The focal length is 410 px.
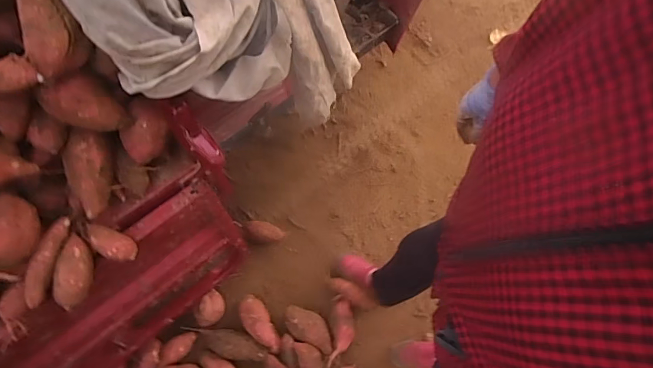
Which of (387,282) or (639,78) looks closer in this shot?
(639,78)

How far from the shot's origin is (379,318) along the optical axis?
4.213 ft

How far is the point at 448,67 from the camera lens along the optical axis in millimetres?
1752

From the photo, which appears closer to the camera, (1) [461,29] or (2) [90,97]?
(2) [90,97]

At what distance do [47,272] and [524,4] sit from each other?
2108 mm

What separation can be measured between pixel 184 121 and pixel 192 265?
1.442 ft

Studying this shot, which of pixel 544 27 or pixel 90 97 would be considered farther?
pixel 90 97

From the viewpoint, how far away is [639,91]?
19.6cm

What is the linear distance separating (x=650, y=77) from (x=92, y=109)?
76.3 cm

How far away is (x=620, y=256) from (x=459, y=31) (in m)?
1.872

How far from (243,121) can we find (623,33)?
1.101 m

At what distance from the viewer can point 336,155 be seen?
62.13 inches

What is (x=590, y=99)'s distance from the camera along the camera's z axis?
0.217 metres

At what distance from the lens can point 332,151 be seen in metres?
1.584

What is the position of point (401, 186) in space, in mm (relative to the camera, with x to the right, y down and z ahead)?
(276, 10, 1508)

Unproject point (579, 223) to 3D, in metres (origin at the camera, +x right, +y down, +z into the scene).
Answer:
(0.131, 0.021, 0.211)

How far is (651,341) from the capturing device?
17.8 centimetres

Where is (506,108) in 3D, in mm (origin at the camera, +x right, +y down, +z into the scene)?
(122, -51, 276)

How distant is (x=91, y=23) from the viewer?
1.849ft

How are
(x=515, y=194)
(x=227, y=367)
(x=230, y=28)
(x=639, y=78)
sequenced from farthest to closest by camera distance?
(x=227, y=367)
(x=230, y=28)
(x=515, y=194)
(x=639, y=78)

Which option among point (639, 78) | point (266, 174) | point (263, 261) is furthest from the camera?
point (266, 174)

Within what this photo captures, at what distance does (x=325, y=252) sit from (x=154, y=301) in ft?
1.886

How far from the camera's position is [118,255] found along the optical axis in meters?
0.777
